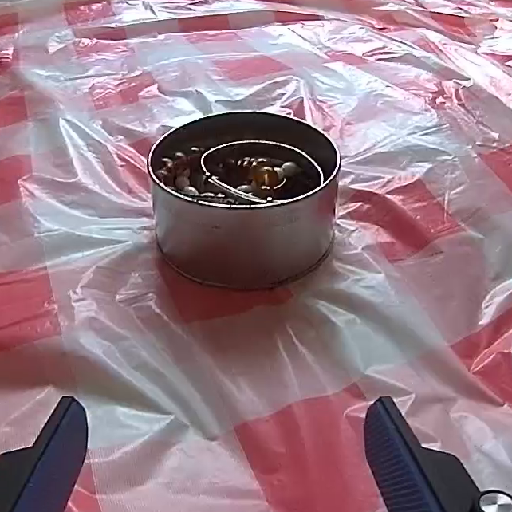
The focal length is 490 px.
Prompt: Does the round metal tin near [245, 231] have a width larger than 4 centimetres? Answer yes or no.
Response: Yes.

